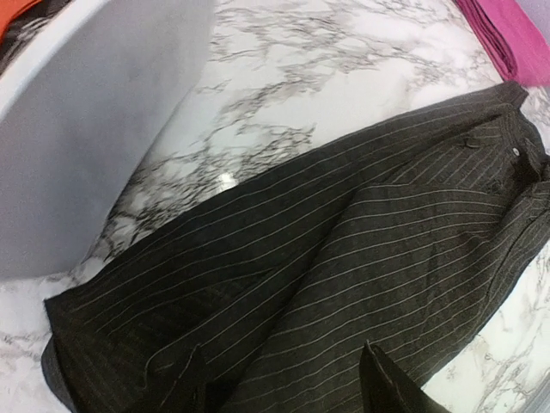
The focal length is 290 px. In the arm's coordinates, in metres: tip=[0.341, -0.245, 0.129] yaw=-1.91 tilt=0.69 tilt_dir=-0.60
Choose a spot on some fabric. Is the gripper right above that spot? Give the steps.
Fabric: at (390, 238)
Going straight down, the gripper lands at: (254, 323)
Error right in the picture ≈ 0.112 m
Error up in the picture ≈ 0.060 m
Picture right, in the arm's axes = (cos(yaw), sin(yaw)) = (cos(-1.91), sin(-1.91)) = (-0.333, -0.943)
Picture up, in the arm's axes = (-sin(yaw), cos(yaw)) = (0.943, -0.333)
Move = error right × picture right + error up × picture up = 0.112 × (-0.333, -0.943) + 0.060 × (0.943, -0.333) = (0.019, -0.126) m
Goal = tip + move = (0.341, -0.245) + (0.019, -0.126) = (0.360, -0.371) m
Distance to move = √(0.019² + (-0.126)²) = 0.127 m
Lined up (within 0.02 m)? 0.127 ≥ 0.02, so no
